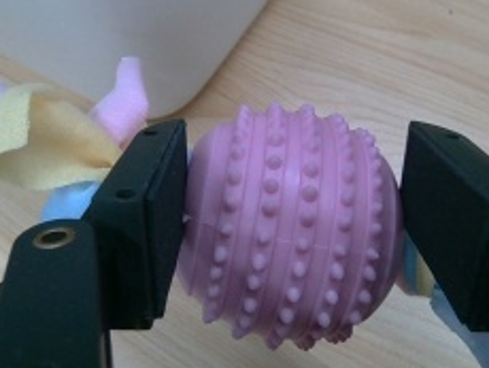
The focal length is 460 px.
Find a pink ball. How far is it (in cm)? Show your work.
Pixel: (288, 258)
Edges: (188, 214), (401, 241)
Size in the image = sqrt((401 - 188)^2 + (241 - 214)^2) = 215 px
True size: about 4.6 cm
Depth = focal length * true size / size in the image = 460 * 4.6 / 215 = 9.8 cm
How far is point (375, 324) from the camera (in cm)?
20.2
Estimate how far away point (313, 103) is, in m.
0.250
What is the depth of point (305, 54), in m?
0.265
